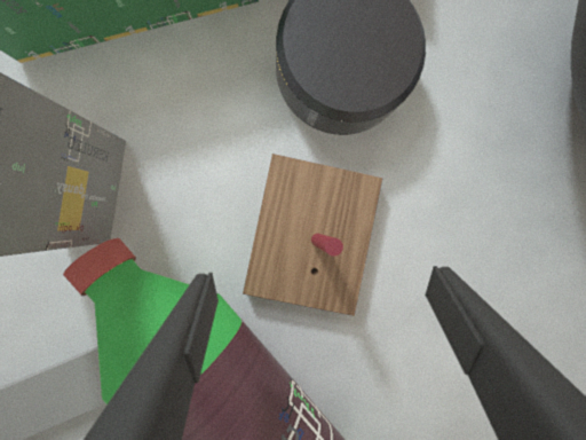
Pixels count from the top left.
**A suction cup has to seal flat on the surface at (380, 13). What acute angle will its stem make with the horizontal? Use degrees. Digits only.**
90

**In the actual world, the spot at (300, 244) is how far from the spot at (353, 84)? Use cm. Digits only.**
9.5

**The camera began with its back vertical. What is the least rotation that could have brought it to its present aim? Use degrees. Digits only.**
87

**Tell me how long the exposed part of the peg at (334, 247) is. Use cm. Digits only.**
5.3

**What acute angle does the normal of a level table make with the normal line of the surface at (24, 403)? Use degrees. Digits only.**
0

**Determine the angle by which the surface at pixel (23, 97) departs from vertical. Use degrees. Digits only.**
0

